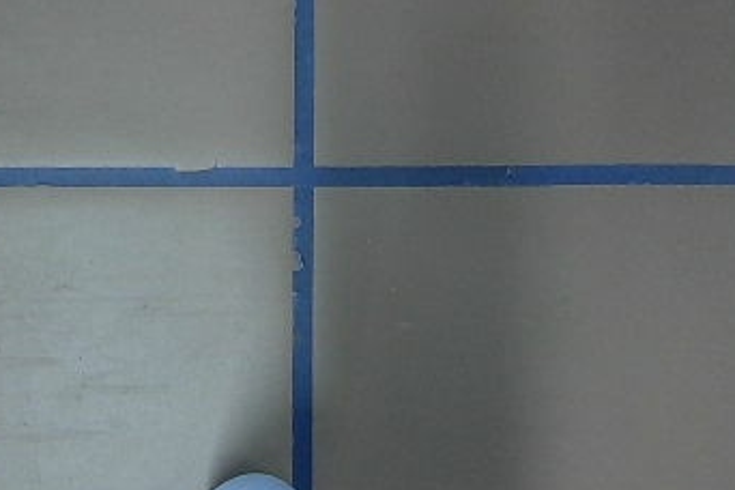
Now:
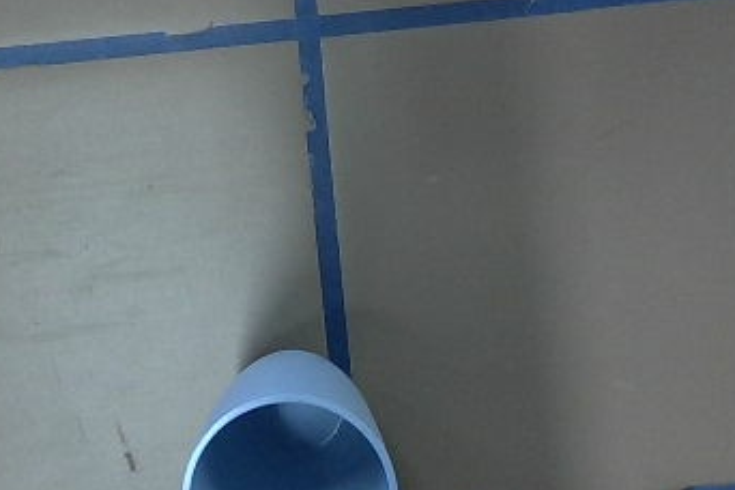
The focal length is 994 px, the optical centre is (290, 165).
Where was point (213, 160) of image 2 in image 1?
[205, 288]
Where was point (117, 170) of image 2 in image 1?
[115, 289]
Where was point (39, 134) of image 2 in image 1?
[48, 249]
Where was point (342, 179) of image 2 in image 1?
[322, 317]
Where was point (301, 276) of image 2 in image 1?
[276, 403]
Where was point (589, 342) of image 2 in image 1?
out of view
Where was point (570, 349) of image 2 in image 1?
out of view
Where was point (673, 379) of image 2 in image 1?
out of view
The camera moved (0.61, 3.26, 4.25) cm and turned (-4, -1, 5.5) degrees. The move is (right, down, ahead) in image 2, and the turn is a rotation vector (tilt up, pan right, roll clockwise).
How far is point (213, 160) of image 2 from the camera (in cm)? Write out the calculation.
Same point in image 1: (205, 288)
Lens distortion: small
Without the rotation = (205, 288) rotated by (4, 1, -5.5) degrees = (232, 225)
Parallax in y = 225 − 160 = 65 px
Pixels from centre = 225 − 165 = 60 px
Depth = (focal length × move down − pixels from centre × move ahead) ÷ parallax = (994 × 3.26 − 60 × 4.25) ÷ 65 = (3240.44 − 255) ÷ 65 = 2985.44 ÷ 65 = 45.9 cm
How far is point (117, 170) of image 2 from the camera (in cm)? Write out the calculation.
Same point in image 1: (115, 289)
Lens distortion: small
Without the rotation = (115, 289) rotated by (4, 1, -5.5) degrees = (143, 234)
Parallax in y = 234 − 170 = 64 px
Pixels from centre = 234 − 165 = 69 px
Depth = (focal length × move down − pixels from centre × move ahead) ÷ parallax = (994 × 3.26 − 69 × 4.25) ÷ 64 = (3240.44 − 293.25) ÷ 64 = 2947.19 ÷ 64 = 46.0 cm
